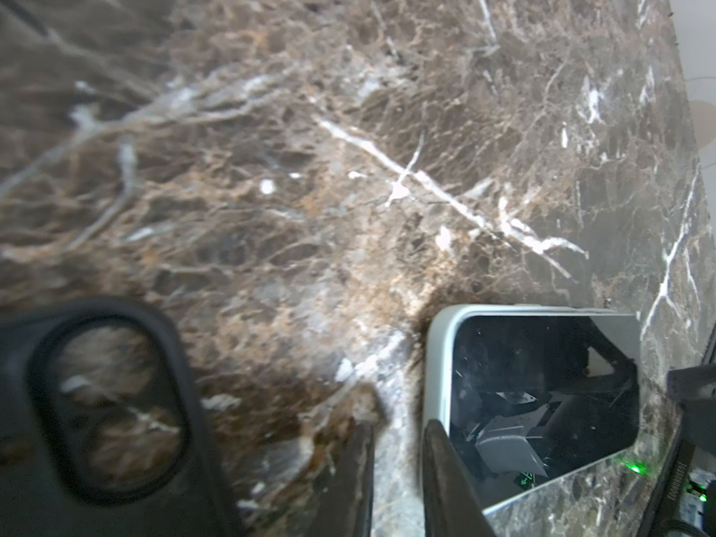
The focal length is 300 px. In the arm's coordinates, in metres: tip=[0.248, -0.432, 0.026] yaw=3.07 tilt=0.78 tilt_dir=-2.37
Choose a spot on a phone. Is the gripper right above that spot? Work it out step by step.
Phone: at (529, 395)
Where the gripper would land: (376, 428)
Gap right in the image ≈ 0.067 m
Gap up in the image ≈ 0.003 m
Image right, in the arm's axes = (cos(yaw), sin(yaw)) = (cos(3.07), sin(3.07)) = (-0.997, 0.072)
Image up, in the arm's axes = (-sin(yaw), cos(yaw)) = (-0.072, -0.997)
Move = gap right × image right + gap up × image up = 0.067 × (-0.997, 0.072) + 0.003 × (-0.072, -0.997) = (-0.067, 0.002) m
Target = tip + move = (0.248, -0.432) + (-0.067, 0.002) = (0.181, -0.430) m
Distance to move = √((-0.067)² + 0.002²) = 0.067 m
Lined up (within 0.02 m)? 0.067 ≥ 0.02, so no
